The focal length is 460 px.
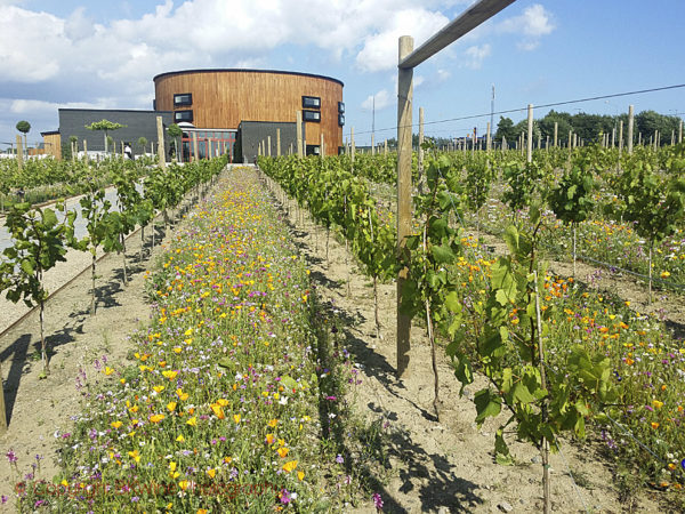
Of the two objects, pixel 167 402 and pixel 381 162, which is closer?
pixel 167 402

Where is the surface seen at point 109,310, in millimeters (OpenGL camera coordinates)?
(-3032, -689, -5980)

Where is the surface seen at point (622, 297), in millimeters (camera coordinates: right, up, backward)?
(3688, -533, -6059)

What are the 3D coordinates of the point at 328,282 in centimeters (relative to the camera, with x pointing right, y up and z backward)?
(-23, -41, -726)

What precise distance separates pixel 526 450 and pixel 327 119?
6342 centimetres

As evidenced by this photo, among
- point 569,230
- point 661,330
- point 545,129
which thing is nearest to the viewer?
point 661,330

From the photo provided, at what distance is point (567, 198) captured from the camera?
6324 millimetres

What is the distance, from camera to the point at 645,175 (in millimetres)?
6113

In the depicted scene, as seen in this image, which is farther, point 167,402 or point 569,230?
point 569,230

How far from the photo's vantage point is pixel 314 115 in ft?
200

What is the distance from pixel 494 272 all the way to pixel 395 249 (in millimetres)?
2261

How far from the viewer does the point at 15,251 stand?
4.12 meters

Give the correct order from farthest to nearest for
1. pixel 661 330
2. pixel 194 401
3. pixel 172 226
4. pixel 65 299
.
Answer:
pixel 172 226 > pixel 65 299 > pixel 661 330 > pixel 194 401

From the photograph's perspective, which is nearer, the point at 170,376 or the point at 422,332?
the point at 170,376

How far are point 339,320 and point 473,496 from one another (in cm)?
288

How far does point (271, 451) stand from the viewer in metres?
3.02

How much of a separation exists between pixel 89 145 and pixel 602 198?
54.3 meters

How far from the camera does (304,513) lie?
2.56 meters

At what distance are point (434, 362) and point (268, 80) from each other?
197ft

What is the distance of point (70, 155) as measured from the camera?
158 ft

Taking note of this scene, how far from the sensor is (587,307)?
5.25 meters

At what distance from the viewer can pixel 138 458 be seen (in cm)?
262

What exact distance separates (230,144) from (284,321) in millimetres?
56452
